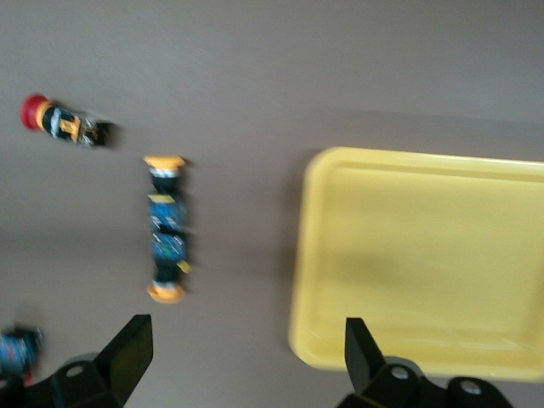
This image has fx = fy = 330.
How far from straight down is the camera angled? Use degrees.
about 12°
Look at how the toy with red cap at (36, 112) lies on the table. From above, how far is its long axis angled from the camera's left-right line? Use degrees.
about 15°
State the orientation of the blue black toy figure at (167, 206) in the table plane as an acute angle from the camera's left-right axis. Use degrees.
about 84°
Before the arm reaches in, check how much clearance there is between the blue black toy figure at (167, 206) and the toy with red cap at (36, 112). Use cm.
about 4.5 cm
